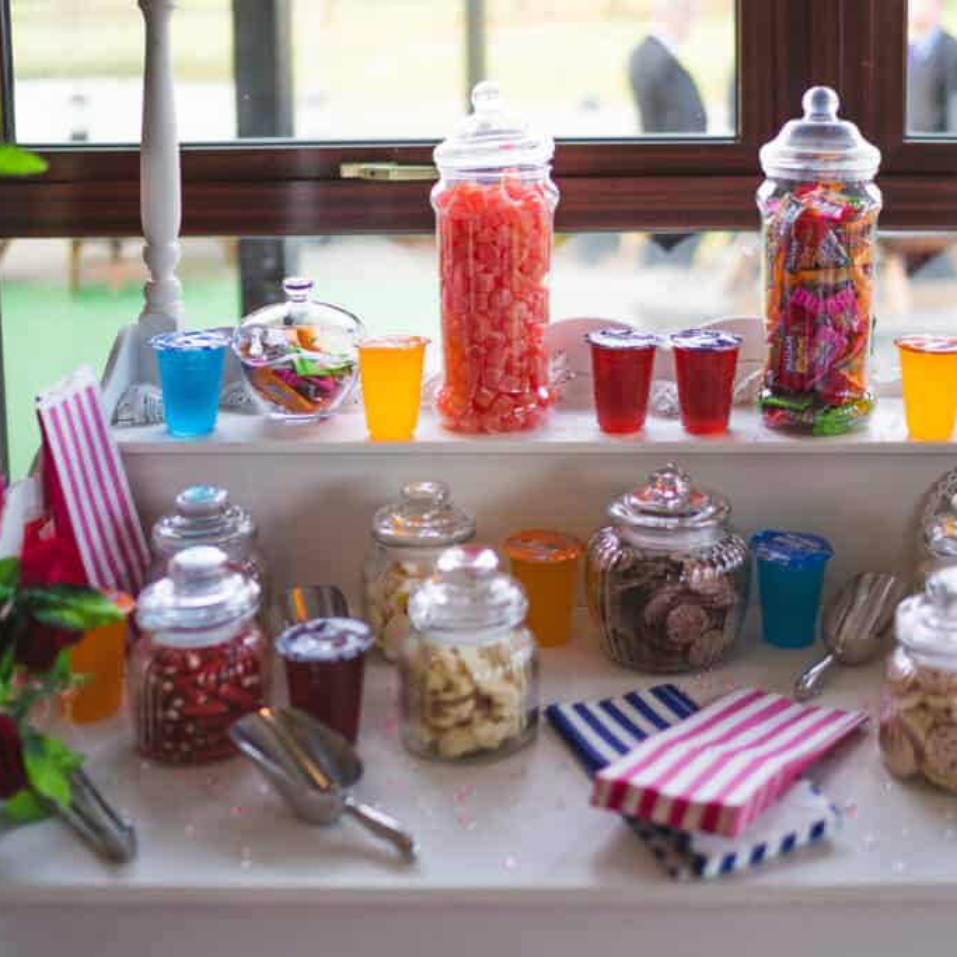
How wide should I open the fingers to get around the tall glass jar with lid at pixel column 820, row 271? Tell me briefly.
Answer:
Somewhere near 0.09 m.
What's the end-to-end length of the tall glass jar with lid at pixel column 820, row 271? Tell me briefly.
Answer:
Roughly 0.27 m.
